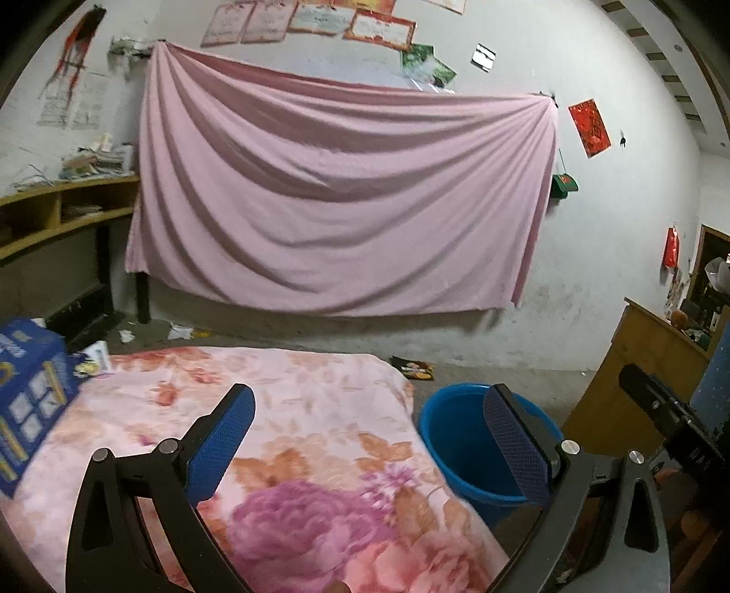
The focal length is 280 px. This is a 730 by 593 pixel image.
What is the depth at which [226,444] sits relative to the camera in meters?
0.08

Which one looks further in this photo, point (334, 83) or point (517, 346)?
point (517, 346)

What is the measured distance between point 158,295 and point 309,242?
0.81 m

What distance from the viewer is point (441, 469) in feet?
1.01

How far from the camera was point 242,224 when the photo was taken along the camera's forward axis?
0.96 meters

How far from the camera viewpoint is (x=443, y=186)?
104.6 centimetres

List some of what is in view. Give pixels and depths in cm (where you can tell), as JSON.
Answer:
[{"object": "pink sheet", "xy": [337, 195], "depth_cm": 100.8}, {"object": "floral blanket", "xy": [292, 410], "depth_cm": 31.3}, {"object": "blue box", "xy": [32, 402]}]

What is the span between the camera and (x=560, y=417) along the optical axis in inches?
45.61

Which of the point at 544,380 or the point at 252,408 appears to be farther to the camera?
the point at 544,380

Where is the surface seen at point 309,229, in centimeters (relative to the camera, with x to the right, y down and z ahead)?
(-21.7, -30.1, 103.3)

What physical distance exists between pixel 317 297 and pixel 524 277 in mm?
944

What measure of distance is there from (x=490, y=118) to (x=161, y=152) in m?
1.37

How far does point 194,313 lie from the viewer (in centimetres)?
115.7

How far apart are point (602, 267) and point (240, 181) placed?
81.91 inches

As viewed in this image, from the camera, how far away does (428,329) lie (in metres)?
1.35

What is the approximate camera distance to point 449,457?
54.5 cm

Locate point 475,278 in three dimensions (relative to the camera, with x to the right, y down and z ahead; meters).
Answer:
(0.485, -0.129, 1.182)

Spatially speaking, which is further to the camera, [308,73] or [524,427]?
[308,73]
